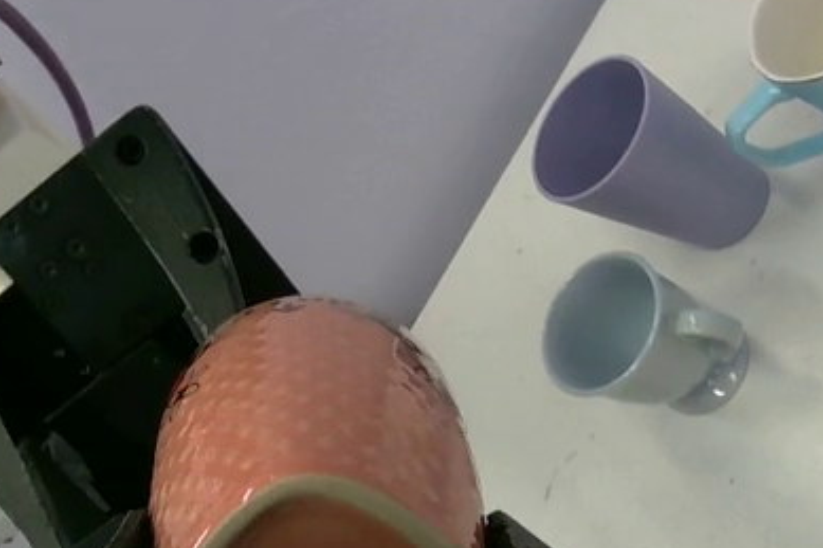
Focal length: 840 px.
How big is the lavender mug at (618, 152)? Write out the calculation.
Physical span ≈ 14.2 cm
Edge pixels: (554, 96), (727, 246)
Span in pixels = sqrt((727 - 554)^2 + (246 - 96)^2) = 229 px
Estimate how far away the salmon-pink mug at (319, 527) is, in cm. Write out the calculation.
Physical span ≈ 5.1 cm
Edge pixels: (153, 530), (483, 525)
Span in pixels = sqrt((483 - 153)^2 + (530 - 525)^2) = 330 px
Distance = focal length * physical span / span in pixels = 840 * 5.1 / 330 = 13.0 cm
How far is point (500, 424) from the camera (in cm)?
67.1
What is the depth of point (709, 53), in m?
0.572
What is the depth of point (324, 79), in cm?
70.5
